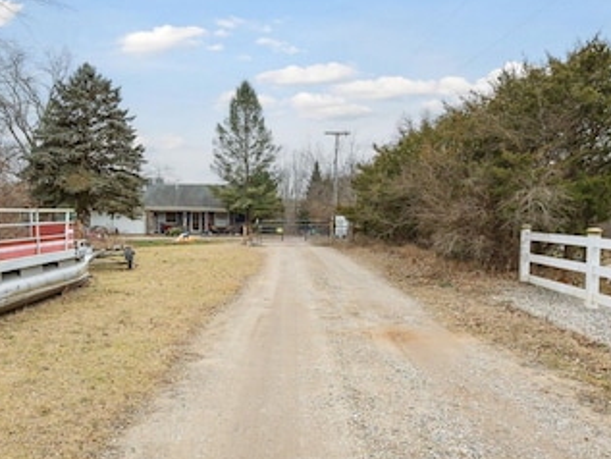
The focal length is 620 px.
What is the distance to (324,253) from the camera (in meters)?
27.3

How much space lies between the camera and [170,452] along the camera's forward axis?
3.96 metres

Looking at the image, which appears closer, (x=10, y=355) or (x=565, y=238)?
(x=10, y=355)

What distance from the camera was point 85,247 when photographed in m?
13.9

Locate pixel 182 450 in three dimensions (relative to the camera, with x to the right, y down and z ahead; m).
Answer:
(-0.83, 1.47, 4.00)

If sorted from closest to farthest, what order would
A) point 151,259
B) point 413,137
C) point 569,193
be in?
point 569,193
point 151,259
point 413,137

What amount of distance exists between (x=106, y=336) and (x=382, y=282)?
8357 mm

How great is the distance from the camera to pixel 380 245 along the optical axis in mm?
29093

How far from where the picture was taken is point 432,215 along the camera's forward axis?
15923 millimetres

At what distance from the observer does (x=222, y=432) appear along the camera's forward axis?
4.35 meters

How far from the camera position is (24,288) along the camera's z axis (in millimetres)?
8955

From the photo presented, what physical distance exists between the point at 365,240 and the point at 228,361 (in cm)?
2698

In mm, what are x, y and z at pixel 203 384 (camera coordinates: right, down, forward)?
(-950, 1424, 5550)

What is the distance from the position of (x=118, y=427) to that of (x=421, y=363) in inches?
136

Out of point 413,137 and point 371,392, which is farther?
point 413,137

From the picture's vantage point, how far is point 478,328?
8763 millimetres

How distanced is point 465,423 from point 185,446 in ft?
6.94

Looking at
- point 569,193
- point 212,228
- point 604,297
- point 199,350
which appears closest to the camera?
point 199,350

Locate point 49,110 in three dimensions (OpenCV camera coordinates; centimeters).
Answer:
(-1275, -589, 2915)

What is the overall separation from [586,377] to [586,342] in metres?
1.73

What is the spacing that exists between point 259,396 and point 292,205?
59.0m

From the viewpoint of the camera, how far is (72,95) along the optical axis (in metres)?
28.9
